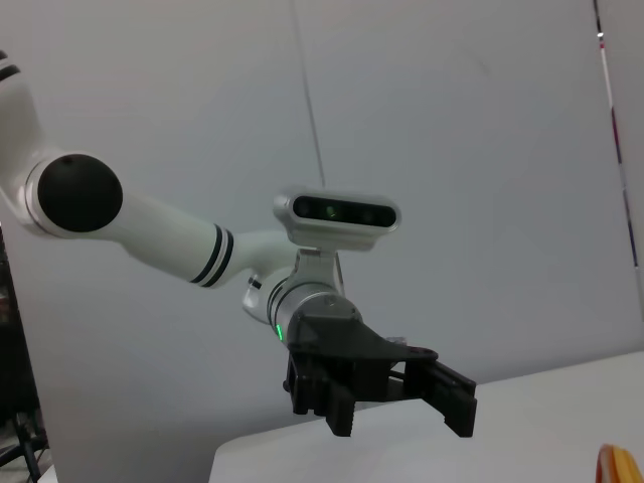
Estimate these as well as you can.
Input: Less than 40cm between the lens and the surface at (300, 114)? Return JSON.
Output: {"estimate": false}
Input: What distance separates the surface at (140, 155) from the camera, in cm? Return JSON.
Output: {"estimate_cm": 76.3}
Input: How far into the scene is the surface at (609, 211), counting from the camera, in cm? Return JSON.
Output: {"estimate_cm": 81.3}
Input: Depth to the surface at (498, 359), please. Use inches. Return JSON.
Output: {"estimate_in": 32.4}
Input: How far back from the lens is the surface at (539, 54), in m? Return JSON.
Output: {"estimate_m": 0.789}
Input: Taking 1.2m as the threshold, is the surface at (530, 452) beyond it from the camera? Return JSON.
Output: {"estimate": false}
